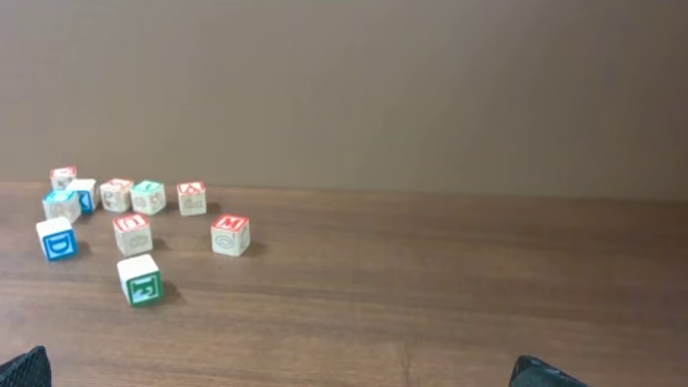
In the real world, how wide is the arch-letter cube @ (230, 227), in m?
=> 0.039
